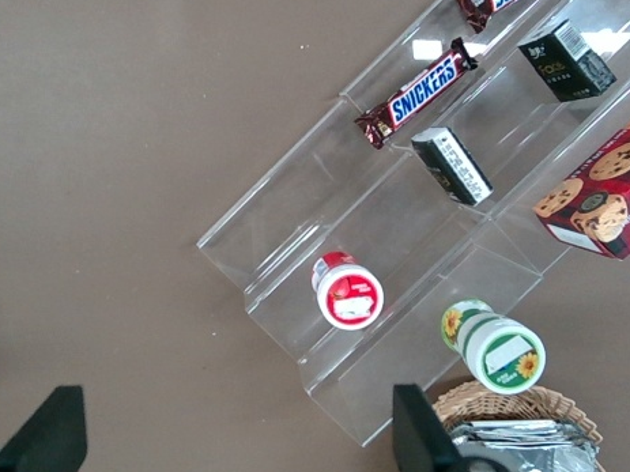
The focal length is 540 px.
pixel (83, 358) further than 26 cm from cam yes
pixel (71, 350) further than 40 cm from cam yes
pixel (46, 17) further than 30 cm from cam yes
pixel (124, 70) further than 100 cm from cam no
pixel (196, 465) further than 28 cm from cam yes
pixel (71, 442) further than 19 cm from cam no
